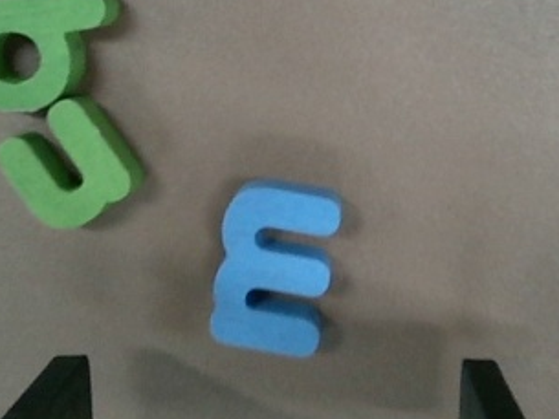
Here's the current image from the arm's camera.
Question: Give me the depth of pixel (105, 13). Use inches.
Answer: 5.5 inches.

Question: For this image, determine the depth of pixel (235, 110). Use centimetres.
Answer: 15.0 centimetres.

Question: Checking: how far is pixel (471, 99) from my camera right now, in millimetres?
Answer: 144 millimetres.

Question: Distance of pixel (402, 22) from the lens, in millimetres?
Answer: 141 millimetres.

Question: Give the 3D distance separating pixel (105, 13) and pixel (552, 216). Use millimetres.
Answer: 102 millimetres.

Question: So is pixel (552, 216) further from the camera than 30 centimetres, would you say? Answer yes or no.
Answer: No.

